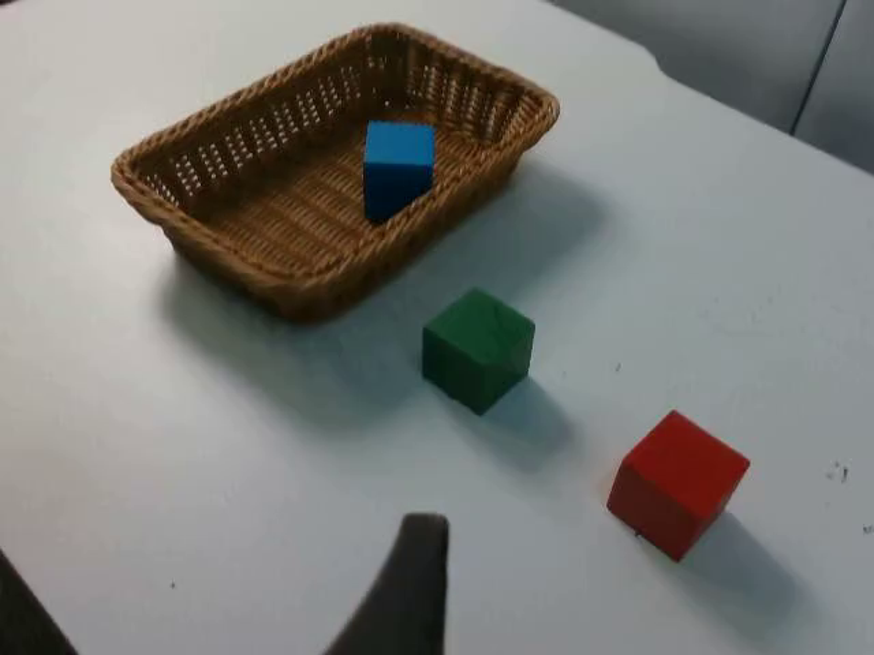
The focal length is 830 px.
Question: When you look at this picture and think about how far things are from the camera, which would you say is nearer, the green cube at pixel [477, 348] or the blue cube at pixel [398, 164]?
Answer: green cube

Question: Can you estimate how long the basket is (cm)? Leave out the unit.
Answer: 30

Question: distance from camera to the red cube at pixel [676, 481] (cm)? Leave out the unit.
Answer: 43

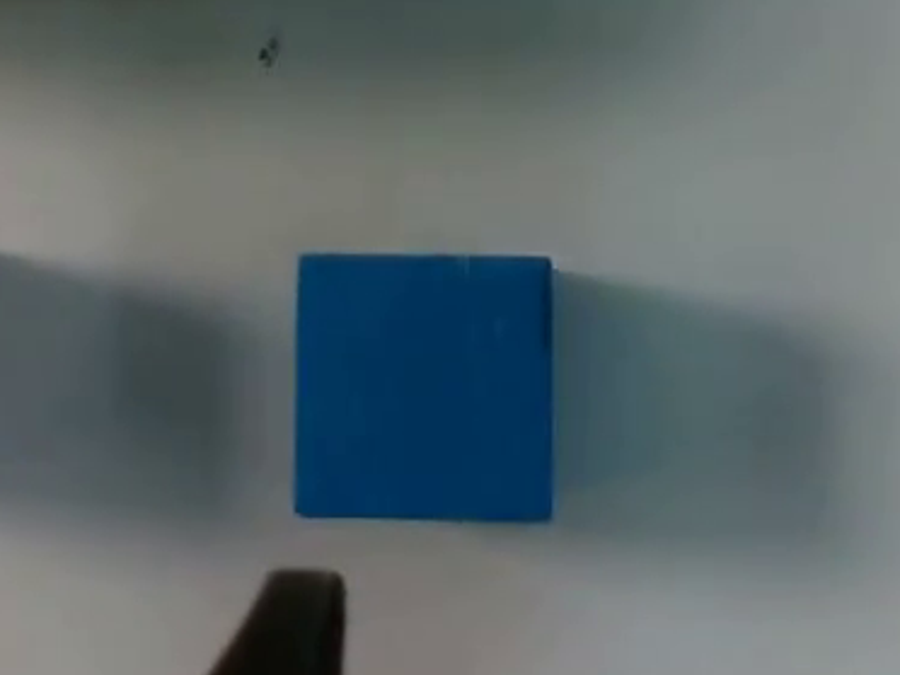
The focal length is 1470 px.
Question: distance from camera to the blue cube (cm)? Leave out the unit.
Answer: 28

